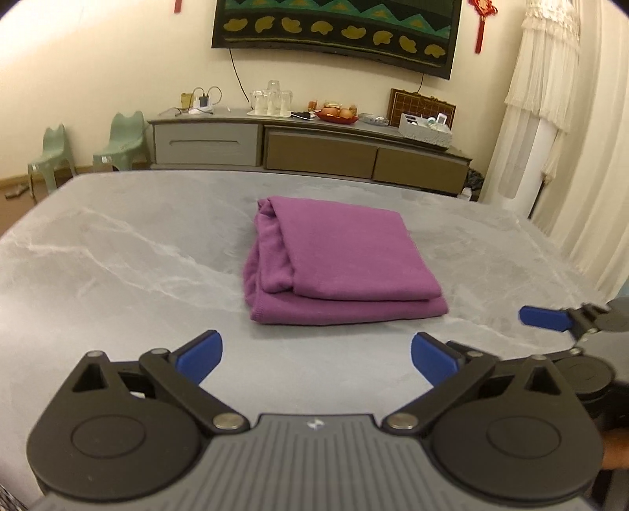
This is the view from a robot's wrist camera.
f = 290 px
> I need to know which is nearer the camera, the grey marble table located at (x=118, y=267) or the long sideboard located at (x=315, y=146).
grey marble table
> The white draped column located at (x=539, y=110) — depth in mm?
1147
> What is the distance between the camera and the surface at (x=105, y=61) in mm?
1165
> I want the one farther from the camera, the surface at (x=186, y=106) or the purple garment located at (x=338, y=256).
surface at (x=186, y=106)
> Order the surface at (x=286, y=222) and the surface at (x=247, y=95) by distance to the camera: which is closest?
surface at (x=286, y=222)
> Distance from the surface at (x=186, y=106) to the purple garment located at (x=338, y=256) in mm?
1649
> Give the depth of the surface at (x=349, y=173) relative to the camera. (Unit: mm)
1482
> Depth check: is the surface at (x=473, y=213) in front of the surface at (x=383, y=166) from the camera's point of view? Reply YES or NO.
YES
